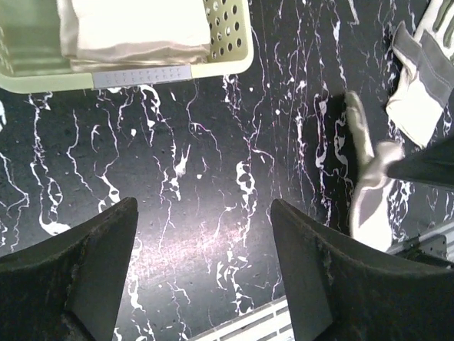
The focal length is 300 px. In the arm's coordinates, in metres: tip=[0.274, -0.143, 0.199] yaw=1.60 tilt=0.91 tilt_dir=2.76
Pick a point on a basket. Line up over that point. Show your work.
Basket: at (14, 13)
Going straight down, the gripper lands at: (124, 174)
Error right in the image ≈ -0.096 m
Error up in the image ≈ 0.146 m
Image right, in the arm's axes = (cos(yaw), sin(yaw)) = (cos(1.60), sin(1.60)) = (-0.029, 1.000)
Image up, in the arm's axes = (-sin(yaw), cos(yaw)) = (-1.000, -0.029)
Move = error right × image right + error up × image up = -0.096 × (-0.029, 1.000) + 0.146 × (-1.000, -0.029) = (-0.143, -0.100) m
Goal = tip + move = (0.274, -0.143) + (-0.143, -0.100) = (0.131, -0.243) m
Length of the move = √((-0.143)² + (-0.100)²) = 0.174 m
Lined up already (within 0.02 m)? 0.174 ≥ 0.02, so no
